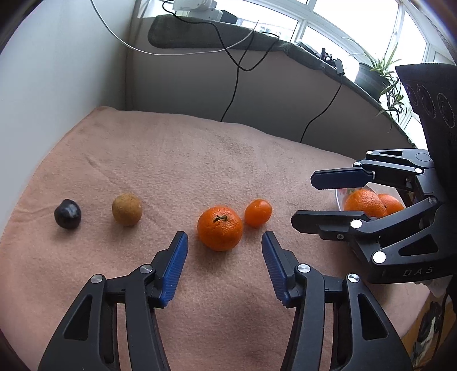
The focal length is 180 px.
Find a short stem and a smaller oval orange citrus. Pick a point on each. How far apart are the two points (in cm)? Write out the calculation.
Short stem: at (220, 218), depth ≈ 13.2 cm
Smaller oval orange citrus: at (258, 213), depth ≈ 15.9 cm
Offset in the image plane ≈ 3.4 cm
Depth offset = 15.9 - 13.2 = 2.7 cm
Straight-line distance = sqrt(offset in the image plane^2 + depth offset^2) = sqrt(3.4^2 + 2.7^2) = 4.3 cm
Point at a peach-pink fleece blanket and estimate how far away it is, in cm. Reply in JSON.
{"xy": [177, 160], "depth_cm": 20.1}
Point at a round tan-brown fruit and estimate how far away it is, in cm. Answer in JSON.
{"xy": [127, 209], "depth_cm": 12.4}
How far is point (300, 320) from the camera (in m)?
0.04
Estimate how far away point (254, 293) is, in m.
0.12
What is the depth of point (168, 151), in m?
0.21
